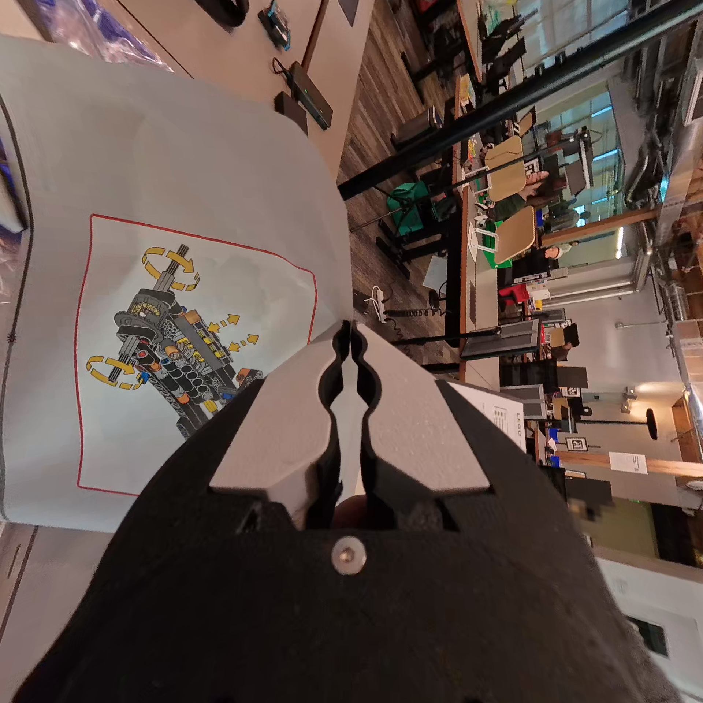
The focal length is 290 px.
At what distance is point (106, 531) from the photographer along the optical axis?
6.71 inches

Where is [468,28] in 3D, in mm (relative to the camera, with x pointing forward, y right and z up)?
(2937, 1168, 3217)

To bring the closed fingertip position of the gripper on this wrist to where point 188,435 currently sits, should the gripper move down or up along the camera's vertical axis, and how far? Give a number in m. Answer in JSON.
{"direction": "down", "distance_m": 0.060}

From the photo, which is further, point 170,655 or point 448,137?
point 448,137

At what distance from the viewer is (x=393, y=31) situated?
123.07 inches

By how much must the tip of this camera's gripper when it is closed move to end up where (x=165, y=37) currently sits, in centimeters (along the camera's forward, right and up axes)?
(29.7, -28.4, 46.4)

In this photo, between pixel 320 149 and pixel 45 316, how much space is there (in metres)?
0.765

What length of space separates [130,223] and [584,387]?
184.22 inches

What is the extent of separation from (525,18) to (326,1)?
481.6 centimetres

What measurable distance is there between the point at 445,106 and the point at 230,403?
3210 millimetres

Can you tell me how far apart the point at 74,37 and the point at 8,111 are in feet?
0.808

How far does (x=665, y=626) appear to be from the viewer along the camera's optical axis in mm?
4948

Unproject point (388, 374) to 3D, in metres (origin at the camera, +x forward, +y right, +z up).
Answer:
(0.097, 0.012, -0.008)

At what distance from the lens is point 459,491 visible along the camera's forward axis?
0.208ft

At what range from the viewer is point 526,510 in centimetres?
6.0

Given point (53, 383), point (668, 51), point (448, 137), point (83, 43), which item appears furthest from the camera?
point (668, 51)

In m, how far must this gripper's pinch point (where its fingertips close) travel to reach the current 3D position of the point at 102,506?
0.167

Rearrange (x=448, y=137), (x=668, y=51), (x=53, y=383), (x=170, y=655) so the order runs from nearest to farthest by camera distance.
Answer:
1. (x=170, y=655)
2. (x=53, y=383)
3. (x=448, y=137)
4. (x=668, y=51)

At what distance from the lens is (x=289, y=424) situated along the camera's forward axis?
0.079 metres

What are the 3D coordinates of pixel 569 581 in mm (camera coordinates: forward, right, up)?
(50, 37, -39)

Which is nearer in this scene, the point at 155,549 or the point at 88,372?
the point at 155,549

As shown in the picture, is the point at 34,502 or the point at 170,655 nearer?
the point at 170,655

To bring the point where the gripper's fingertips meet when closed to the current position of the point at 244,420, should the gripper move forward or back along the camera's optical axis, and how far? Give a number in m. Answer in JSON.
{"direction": "back", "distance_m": 0.073}

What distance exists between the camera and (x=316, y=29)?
30.56 inches

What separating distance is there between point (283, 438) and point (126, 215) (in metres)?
0.129

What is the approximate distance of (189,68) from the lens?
47.6cm

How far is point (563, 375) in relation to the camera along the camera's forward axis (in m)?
3.821
